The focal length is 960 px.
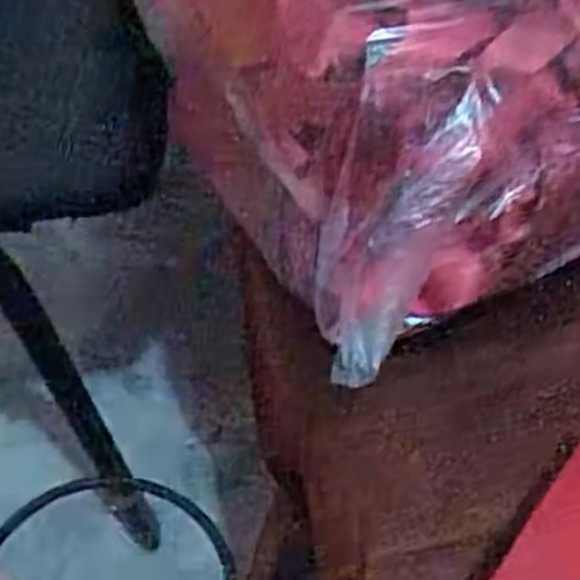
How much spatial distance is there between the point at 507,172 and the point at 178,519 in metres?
0.608

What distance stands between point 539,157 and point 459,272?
0.180 feet

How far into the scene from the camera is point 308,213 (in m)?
0.402

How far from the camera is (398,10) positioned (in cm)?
37.4

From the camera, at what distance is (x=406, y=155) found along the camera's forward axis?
1.211ft

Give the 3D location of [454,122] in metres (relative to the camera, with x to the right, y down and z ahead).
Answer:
(0.060, -0.061, 0.356)

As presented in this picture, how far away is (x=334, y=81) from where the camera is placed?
1.240ft

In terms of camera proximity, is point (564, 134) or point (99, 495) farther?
point (99, 495)

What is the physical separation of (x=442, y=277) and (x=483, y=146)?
59 mm

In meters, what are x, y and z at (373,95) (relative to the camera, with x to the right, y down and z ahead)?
(0.031, -0.072, 0.364)

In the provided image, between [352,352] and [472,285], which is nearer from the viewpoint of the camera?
[352,352]

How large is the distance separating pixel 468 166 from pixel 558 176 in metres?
0.059

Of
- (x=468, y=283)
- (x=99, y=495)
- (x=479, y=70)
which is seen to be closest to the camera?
(x=479, y=70)

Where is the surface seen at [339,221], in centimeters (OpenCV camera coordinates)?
(1.9, -2.7, 37.8)

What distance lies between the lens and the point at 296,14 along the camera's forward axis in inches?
15.67

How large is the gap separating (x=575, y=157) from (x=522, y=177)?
25 millimetres

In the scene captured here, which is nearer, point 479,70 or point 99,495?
point 479,70

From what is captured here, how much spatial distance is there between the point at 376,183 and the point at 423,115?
0.102 ft

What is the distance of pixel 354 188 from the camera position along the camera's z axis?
379mm

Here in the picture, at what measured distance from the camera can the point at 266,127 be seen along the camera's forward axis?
42.7cm

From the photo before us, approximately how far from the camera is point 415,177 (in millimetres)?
362

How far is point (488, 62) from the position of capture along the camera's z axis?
363 mm

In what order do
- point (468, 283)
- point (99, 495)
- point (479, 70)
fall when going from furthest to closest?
1. point (99, 495)
2. point (468, 283)
3. point (479, 70)
